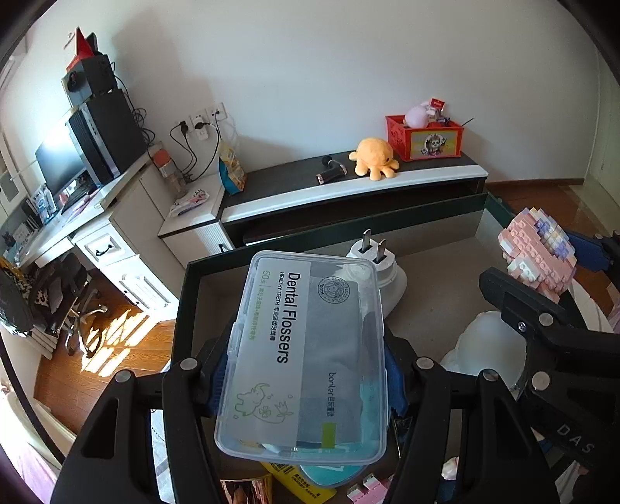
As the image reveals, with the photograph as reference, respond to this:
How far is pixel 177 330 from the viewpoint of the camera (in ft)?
0.466

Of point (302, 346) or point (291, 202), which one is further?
point (291, 202)

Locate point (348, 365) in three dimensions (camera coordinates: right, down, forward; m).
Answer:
(0.016, 0.039, 0.078)

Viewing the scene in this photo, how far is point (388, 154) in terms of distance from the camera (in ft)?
2.735

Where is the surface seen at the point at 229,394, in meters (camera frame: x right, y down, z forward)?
(-0.025, 0.047, 0.068)

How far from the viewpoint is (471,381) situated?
0.061 meters

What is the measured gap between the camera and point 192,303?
0.549ft

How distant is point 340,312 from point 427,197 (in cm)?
98.7

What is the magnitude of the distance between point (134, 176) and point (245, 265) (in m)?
0.940

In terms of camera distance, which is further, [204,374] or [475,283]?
[475,283]

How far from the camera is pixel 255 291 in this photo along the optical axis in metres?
0.094

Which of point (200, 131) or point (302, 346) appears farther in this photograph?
point (200, 131)

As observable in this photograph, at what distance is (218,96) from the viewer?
84.0 cm

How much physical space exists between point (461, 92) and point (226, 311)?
1436 mm

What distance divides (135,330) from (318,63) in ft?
5.482

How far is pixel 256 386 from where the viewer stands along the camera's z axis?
70mm

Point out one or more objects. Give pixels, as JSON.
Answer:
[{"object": "clear flosser box", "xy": [305, 349]}]

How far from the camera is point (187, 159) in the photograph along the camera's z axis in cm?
100.9
